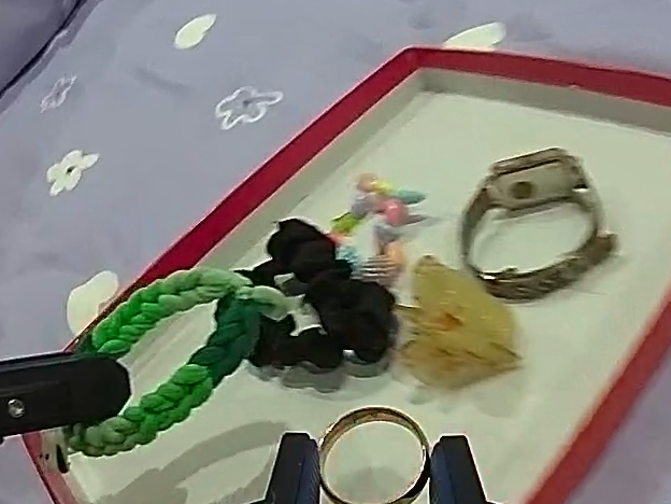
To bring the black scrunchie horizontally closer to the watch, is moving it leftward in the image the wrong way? yes
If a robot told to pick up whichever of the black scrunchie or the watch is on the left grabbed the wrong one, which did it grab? the watch
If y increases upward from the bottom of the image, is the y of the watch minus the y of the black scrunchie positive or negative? positive
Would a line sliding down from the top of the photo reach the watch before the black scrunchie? yes
